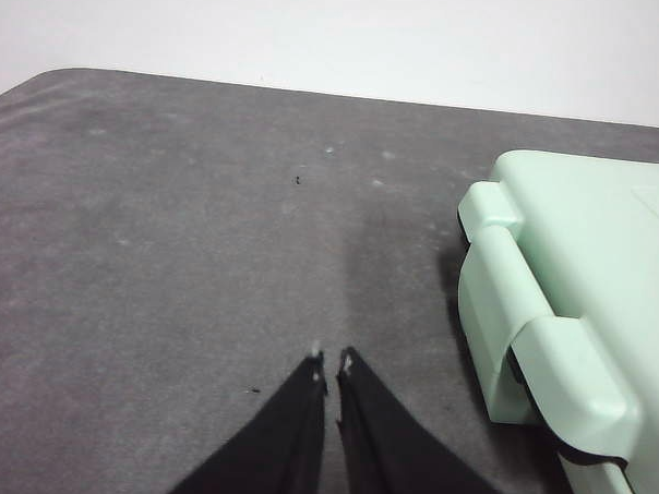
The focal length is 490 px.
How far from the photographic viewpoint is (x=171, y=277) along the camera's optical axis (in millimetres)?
323

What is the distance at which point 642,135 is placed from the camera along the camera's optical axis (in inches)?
26.48

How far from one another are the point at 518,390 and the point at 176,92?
555 millimetres

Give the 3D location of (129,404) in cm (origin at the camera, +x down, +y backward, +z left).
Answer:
(7.6, -24.0, 9.6)

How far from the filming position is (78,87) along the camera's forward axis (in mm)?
610

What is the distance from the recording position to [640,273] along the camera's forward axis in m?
0.219

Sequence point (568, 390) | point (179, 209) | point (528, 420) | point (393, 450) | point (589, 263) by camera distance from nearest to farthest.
point (393, 450), point (568, 390), point (589, 263), point (528, 420), point (179, 209)

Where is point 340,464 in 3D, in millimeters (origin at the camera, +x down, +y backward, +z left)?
(99, -226, -5)

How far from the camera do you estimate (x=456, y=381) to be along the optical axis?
272mm

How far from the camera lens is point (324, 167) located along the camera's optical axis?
48.8 centimetres

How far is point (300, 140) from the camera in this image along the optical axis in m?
0.539

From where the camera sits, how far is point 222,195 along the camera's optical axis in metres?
0.418

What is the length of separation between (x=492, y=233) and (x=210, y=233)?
20.4 cm

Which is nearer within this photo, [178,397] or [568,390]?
[568,390]

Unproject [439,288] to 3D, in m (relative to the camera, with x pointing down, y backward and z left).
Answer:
(0.029, -0.341, -0.076)

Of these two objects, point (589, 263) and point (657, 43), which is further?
point (657, 43)

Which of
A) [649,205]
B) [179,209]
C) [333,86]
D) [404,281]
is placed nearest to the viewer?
[649,205]

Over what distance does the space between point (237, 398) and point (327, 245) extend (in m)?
0.151

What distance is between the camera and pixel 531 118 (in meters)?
0.691

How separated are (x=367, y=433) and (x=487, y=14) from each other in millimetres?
670

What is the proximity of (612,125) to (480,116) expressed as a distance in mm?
194

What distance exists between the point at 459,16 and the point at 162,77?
40.0 centimetres
